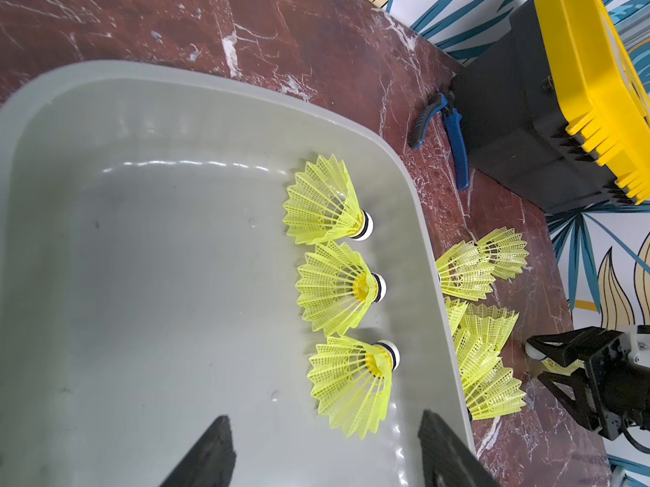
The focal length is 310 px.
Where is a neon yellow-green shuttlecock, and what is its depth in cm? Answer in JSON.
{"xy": [465, 269], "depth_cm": 31.8}
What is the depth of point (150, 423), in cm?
16.7
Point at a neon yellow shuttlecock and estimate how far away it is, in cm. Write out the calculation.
Pixel: (353, 365)
Edge pixels: (311, 381), (390, 392)
Size in pixels = √((390 − 311)² + (392 − 381)²) = 80 px
True size ≈ 5.8 cm
Depth = focal length × true size / size in pixels = 310 × 5.8 / 80 = 22.5 cm
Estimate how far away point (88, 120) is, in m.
0.149
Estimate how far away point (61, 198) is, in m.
0.159
